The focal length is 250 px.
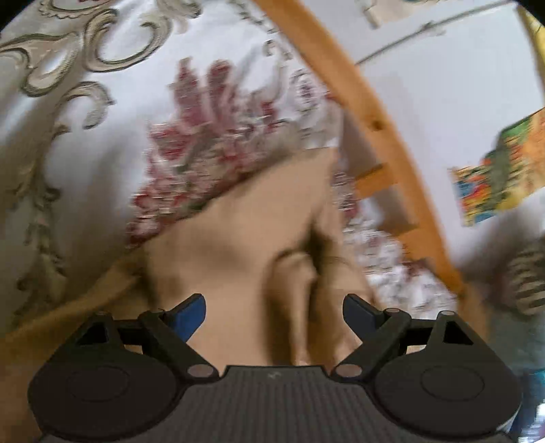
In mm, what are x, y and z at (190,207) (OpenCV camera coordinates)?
(-69, -22, 194)

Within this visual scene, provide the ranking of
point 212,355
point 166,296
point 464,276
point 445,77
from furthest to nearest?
point 464,276 > point 445,77 > point 212,355 > point 166,296

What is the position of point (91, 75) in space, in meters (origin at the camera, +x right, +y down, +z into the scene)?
(-0.100, -0.086, 0.087)

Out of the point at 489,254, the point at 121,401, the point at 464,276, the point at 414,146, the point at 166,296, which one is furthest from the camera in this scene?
the point at 464,276

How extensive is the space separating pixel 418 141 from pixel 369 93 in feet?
0.608

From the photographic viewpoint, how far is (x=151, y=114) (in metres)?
0.132

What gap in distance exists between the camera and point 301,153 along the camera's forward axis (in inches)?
10.15

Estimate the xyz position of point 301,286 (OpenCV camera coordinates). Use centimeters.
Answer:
(2.3, 4.8, 23.4)

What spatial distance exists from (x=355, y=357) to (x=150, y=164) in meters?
0.154

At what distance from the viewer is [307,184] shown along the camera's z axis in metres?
0.261

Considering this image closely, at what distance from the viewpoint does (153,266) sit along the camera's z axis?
0.501 ft

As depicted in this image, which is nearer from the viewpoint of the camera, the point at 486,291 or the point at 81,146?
the point at 81,146

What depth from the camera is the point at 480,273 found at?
70.8 centimetres

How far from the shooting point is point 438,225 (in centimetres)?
52.7

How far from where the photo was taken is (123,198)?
13.3cm

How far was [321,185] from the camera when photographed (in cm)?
27.2

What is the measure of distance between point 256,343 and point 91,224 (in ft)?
0.566

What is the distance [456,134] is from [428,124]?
7.9 cm

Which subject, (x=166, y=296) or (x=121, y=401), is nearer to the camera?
(x=121, y=401)

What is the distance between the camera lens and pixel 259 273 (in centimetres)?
24.0

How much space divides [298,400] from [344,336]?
17.5 centimetres

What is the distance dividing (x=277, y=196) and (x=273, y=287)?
89 mm

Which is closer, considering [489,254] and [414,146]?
[414,146]
